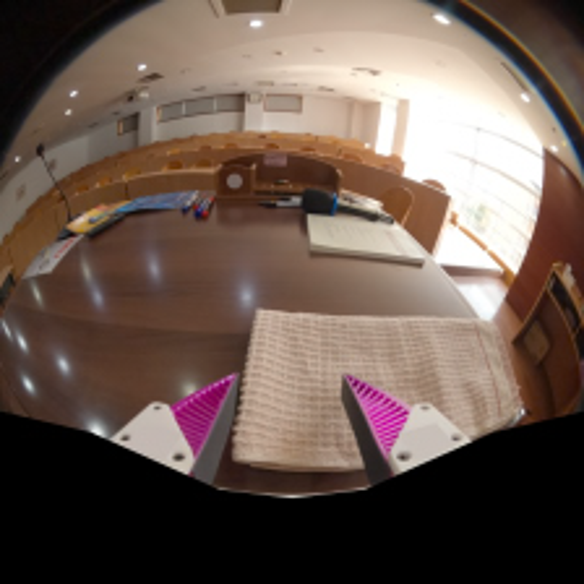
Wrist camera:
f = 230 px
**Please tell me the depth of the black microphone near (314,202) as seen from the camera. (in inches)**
The depth of the black microphone near (314,202) is 22.0 inches.

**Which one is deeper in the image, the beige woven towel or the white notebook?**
Of the white notebook and the beige woven towel, the one sitting further away is the white notebook.

